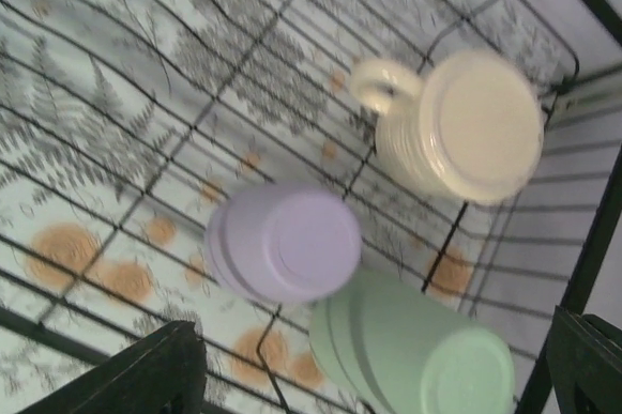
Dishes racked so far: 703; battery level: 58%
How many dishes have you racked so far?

703 dishes

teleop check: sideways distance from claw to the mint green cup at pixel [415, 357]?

right: 1.5cm

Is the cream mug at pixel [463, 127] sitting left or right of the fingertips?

right

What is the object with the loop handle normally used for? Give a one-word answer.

Drinking

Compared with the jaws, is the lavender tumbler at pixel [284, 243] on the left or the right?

left

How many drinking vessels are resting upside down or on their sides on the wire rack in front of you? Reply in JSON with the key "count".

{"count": 3}

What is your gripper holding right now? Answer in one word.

Nothing

